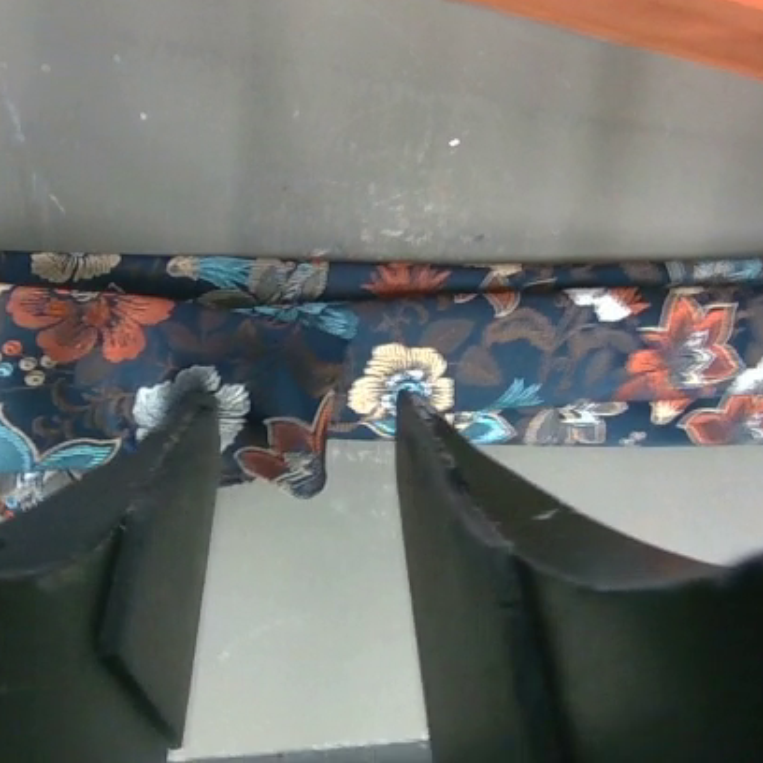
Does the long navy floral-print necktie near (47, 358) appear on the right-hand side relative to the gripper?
Nope.
